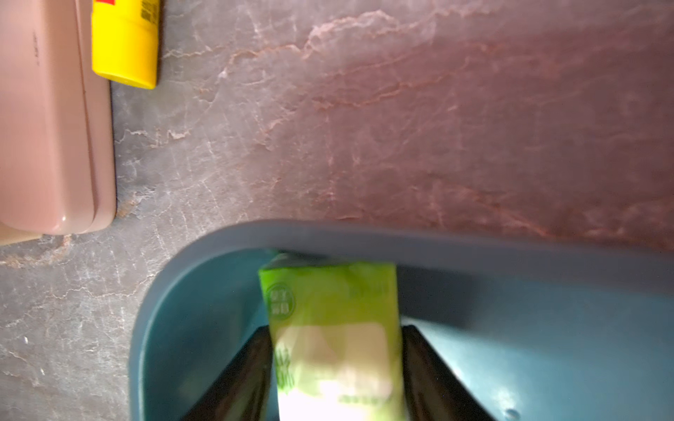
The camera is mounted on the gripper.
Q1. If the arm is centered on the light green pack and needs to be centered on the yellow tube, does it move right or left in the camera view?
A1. left

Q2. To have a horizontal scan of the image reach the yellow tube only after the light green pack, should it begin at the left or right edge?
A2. right

